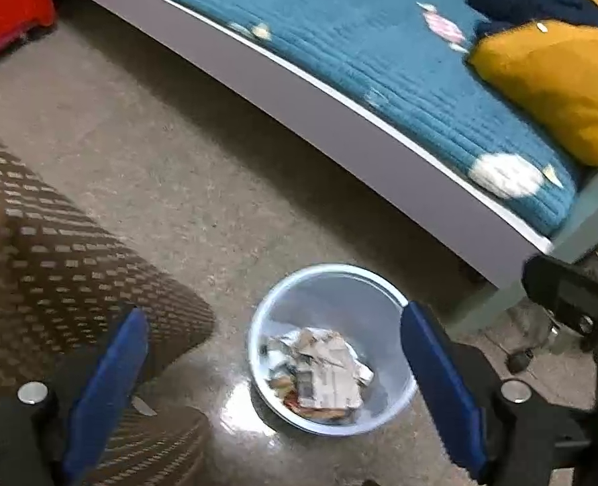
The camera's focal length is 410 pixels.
Prompt: Check whether the surface at (245, 474) lies at a greater depth than the surface at (146, 150).
(1) No
(2) Yes
Response: (1) No

Prompt: Compare the depth of the surface at (550, 155) and the surface at (452, 15); which is closer to the camera?
(1) the surface at (452, 15)
(2) the surface at (550, 155)
Response: (2) the surface at (550, 155)

Prompt: Guess how far the surface at (282, 295) is from the lens.
(1) 23.1 inches
(2) 48.5 inches
Response: (1) 23.1 inches

Prompt: Does the gap between the lens and the surface at (200, 93) exceed 33 inches?
(1) No
(2) Yes
Response: (2) Yes

Prompt: Camera distance of the surface at (490, 70)?
(1) 14.2 inches
(2) 31.2 inches
(3) 21.0 inches
Response: (3) 21.0 inches

Prompt: Tell me how far it is between the surface at (452, 15) and the surface at (245, 474).
(1) 37.5 inches
(2) 76.9 inches
Response: (1) 37.5 inches

